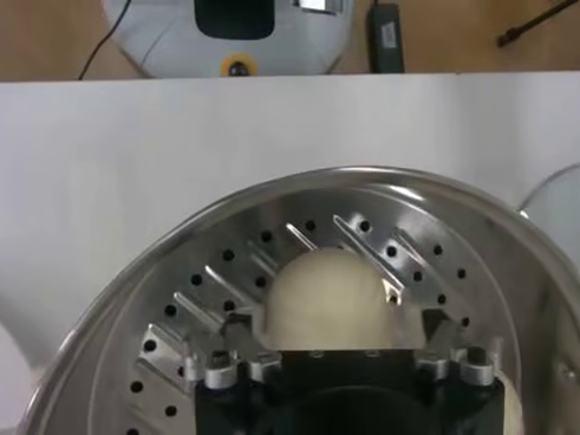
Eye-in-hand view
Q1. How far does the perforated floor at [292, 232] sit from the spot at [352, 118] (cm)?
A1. 20.4

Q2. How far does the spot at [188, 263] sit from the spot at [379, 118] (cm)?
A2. 26.5

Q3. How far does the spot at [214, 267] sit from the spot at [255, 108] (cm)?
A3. 20.4

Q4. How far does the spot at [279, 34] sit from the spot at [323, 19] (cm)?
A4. 11.6

